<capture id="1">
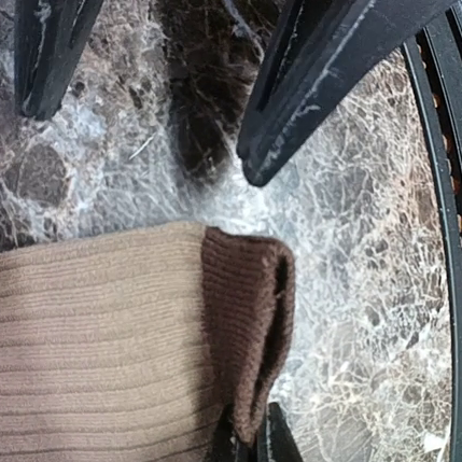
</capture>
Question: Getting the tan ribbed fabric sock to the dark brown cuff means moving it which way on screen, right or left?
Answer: right

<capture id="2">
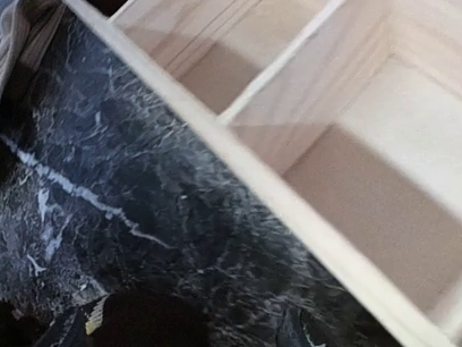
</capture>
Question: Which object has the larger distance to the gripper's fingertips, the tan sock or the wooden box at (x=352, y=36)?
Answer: tan sock

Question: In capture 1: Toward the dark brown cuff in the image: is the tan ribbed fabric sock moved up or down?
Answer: up

